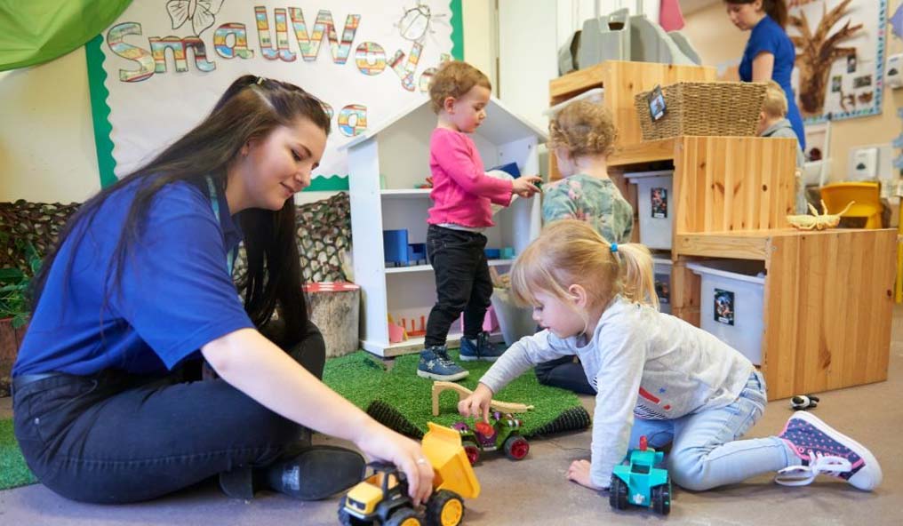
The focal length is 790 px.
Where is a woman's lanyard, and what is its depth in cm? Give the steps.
Position in the image: (217, 214)
Endpoints: (208, 175), (231, 274)
Span in the image = √((231 − 208)² + (274 − 175)²) = 102 px
True span ≈ 18.7 cm
Distance = focal length × true span / span in the image = 790 × 18.7 / 102 = 144.8 cm
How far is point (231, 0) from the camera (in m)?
2.788
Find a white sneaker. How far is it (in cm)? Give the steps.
Position in the image: (827, 455)
Endpoints: (779, 434), (881, 477)
Span in the image = √((881 − 779)² + (477 − 434)²) = 111 px
True span ≈ 21.6 cm
Distance = focal length × true span / span in the image = 790 × 21.6 / 111 = 153.7 cm
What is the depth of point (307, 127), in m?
1.496
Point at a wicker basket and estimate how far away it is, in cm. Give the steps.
Position in the image: (703, 109)
Endpoints: (639, 116), (763, 103)
Span in the image = √((763 − 639)² + (116 − 103)²) = 125 px
True span ≈ 36.4 cm
Distance = focal length × true span / span in the image = 790 × 36.4 / 125 = 230.0 cm
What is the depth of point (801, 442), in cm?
157.5
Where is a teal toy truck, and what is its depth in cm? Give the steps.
Position in the image: (641, 481)
Endpoints: (640, 436), (642, 506)
Span in the image = √((642 − 640)² + (506 − 436)²) = 70 px
True span ≈ 12.7 cm
Distance = focal length × true span / span in the image = 790 × 12.7 / 70 = 143.3 cm
